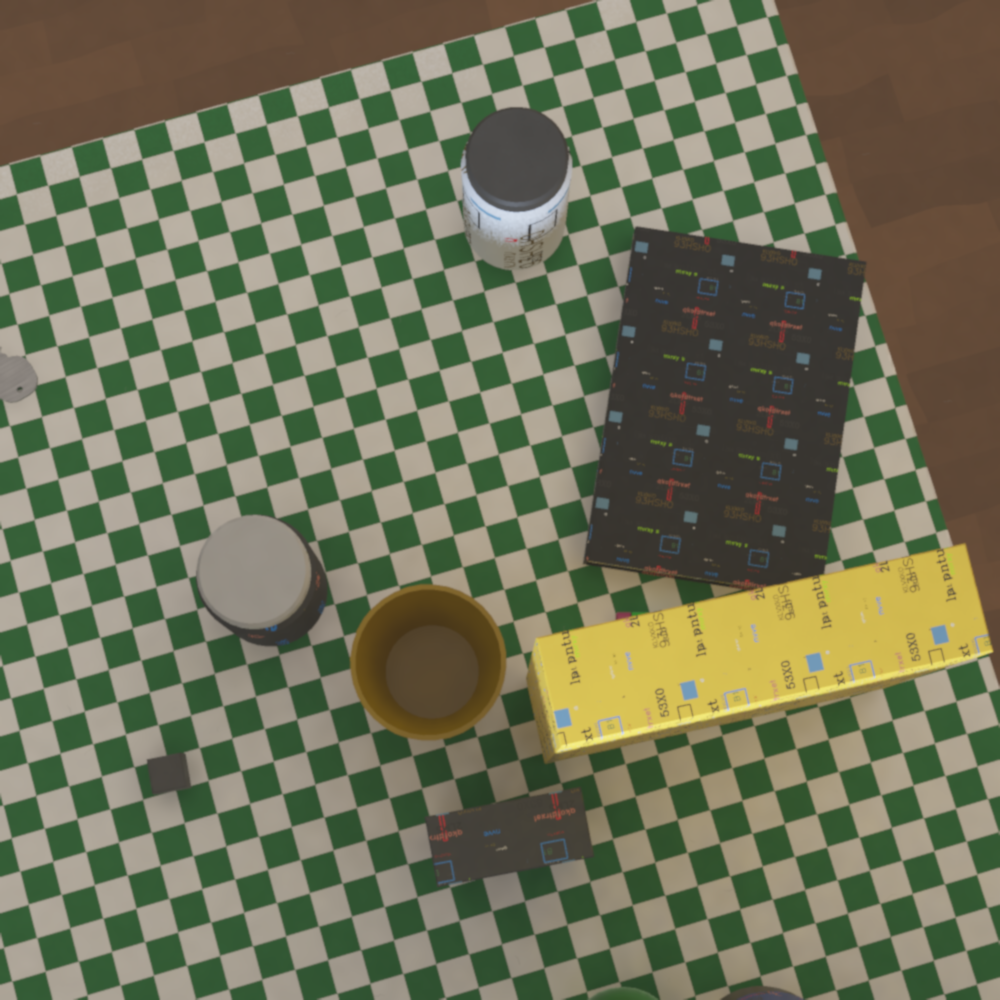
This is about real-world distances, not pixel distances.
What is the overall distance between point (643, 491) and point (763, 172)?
22.4 centimetres

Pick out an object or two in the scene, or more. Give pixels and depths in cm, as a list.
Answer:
- jar [515,187]: 118.0 cm
- block [169,773]: 124.3 cm

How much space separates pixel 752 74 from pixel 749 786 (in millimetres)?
450

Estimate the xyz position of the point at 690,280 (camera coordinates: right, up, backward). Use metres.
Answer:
(0.118, 0.136, -1.290)

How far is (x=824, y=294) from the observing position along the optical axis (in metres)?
1.289

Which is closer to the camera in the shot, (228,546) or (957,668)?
(228,546)

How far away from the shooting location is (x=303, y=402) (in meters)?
1.299

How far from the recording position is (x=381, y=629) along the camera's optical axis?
1.228 meters

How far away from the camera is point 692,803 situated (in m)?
1.263

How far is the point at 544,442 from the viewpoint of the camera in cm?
129.6

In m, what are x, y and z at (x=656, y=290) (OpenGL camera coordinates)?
(0.097, 0.129, -1.289)

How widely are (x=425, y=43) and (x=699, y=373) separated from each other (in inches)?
39.62

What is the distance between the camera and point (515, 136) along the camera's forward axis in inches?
46.63

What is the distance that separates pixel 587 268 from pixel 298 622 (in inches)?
11.61

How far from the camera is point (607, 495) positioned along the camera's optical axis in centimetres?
127.0

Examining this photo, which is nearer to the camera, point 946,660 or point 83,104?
point 946,660

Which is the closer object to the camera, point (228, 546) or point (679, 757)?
point (228, 546)

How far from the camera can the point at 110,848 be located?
1.257 metres
